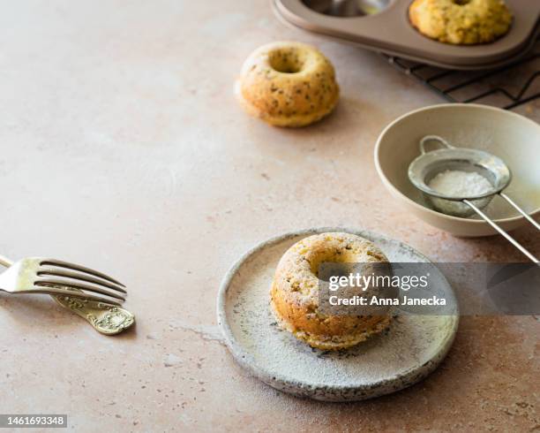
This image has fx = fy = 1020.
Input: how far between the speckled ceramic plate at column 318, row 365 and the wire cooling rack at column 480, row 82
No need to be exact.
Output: 38 centimeters
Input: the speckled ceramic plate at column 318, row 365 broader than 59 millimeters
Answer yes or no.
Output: yes
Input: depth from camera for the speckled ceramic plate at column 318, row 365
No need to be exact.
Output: 63 centimeters
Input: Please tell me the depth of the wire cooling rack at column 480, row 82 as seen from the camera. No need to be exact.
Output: 90 centimeters
